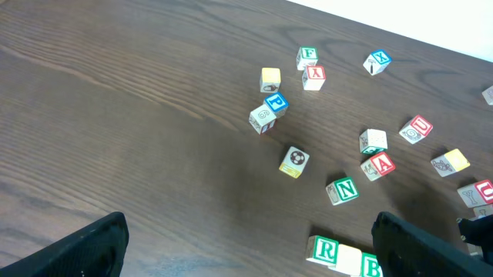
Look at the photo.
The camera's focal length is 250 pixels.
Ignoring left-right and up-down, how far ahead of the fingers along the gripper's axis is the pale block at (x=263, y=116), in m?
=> around 0.286 meters
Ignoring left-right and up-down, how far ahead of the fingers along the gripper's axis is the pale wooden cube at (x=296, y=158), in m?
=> around 0.237 meters
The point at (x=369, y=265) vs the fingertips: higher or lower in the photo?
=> lower
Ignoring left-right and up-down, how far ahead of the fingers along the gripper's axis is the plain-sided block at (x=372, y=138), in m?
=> around 0.274 meters
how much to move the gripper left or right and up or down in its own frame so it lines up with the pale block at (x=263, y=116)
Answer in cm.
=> right 2.2 centimeters, down 6.5 centimeters
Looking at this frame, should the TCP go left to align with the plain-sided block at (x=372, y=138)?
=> no
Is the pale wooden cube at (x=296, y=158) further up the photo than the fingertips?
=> yes
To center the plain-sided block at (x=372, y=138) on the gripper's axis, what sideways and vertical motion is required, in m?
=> right 0.190 meters, down 0.095 meters
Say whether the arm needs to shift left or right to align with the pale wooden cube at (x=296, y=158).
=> right
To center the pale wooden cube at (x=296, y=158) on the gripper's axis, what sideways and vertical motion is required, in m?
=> right 0.069 meters, down 0.109 meters
